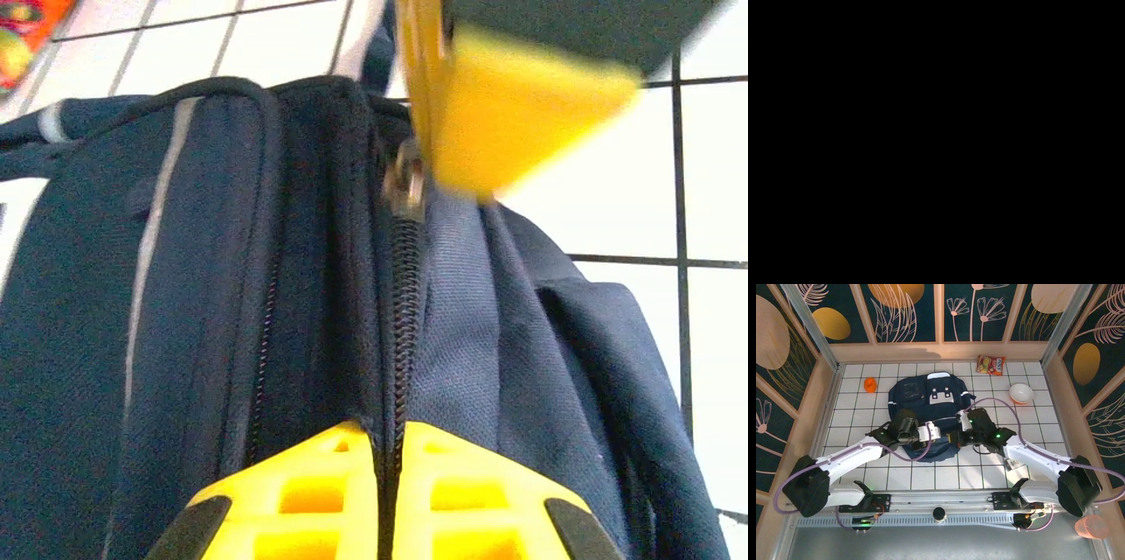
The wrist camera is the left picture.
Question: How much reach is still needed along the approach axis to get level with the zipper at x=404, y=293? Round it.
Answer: 2 cm

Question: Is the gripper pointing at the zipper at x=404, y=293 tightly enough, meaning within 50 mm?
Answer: yep

